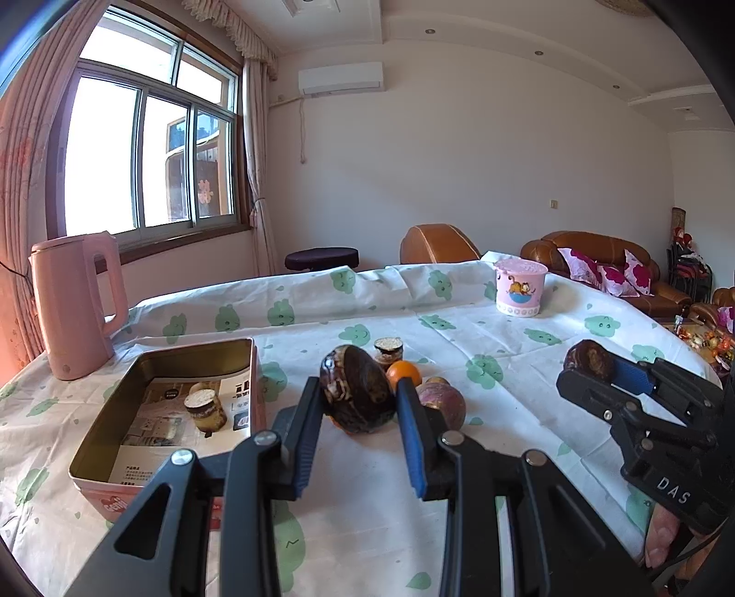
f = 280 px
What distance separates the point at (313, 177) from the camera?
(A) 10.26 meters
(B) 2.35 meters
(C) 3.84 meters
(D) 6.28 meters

(B)

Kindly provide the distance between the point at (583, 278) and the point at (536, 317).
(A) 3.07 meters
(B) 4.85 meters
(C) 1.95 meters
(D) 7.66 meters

(C)

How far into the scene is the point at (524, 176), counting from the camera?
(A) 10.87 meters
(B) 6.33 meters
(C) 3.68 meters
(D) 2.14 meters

(D)

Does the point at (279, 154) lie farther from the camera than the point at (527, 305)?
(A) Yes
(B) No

(A)

